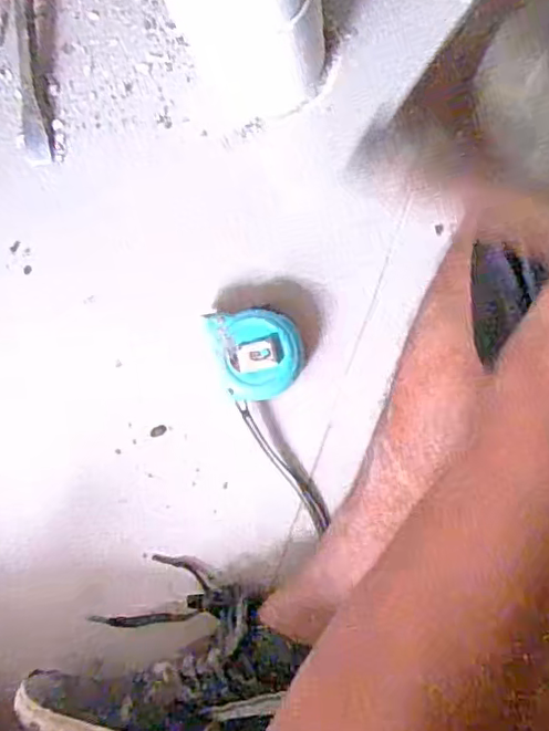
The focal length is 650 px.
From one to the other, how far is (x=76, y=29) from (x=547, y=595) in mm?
494

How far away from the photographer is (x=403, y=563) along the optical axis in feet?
0.88

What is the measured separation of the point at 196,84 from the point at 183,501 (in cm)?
32.2

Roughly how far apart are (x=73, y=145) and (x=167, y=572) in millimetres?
342

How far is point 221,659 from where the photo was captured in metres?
0.45

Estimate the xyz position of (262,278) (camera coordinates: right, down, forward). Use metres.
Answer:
(-0.009, -0.067, 0.492)

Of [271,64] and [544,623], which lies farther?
[271,64]

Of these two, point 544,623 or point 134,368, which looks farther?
point 134,368

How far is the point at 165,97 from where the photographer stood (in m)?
0.49

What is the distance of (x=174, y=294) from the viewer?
50.4 centimetres

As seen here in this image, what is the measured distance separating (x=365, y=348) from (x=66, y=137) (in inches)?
11.33

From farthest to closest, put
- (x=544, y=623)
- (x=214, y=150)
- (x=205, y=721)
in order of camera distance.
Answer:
(x=214, y=150) > (x=205, y=721) > (x=544, y=623)

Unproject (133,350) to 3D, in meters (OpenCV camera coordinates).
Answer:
(-0.112, -0.012, 0.511)

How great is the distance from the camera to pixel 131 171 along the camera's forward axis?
19.48 inches

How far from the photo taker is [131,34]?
1.587 feet

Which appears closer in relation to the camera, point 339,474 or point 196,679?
point 196,679

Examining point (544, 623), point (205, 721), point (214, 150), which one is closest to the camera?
point (544, 623)

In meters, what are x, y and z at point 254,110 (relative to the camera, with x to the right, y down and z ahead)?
(-0.015, -0.192, 0.476)

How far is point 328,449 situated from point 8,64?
39.7 cm

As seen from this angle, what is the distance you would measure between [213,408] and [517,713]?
31.0cm

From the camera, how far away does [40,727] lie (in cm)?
43.4

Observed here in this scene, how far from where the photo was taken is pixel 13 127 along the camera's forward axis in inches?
19.44

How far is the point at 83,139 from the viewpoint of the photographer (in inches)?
19.53
